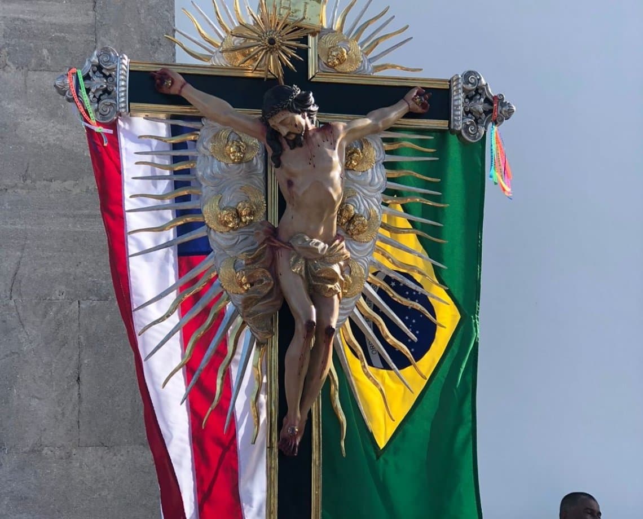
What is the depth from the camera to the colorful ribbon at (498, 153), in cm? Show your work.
Edge pixels: (502, 97), (502, 192)
Real size across the view ~ 23.6 cm
Size in pixels = 192 - 97 = 95 px
Focal length ~ 1320 px
Depth = focal length * real size / size in pixels = 1320 * 23.6 / 95 = 327.9 cm
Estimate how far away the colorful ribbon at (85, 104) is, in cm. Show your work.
Edge pixels: (68, 71), (107, 145)
Real size across the view ~ 19.6 cm
Size in pixels = sqrt((107 - 68)**2 + (145 - 71)**2) = 84 px
Depth = focal length * real size / size in pixels = 1320 * 19.6 / 84 = 308.0 cm
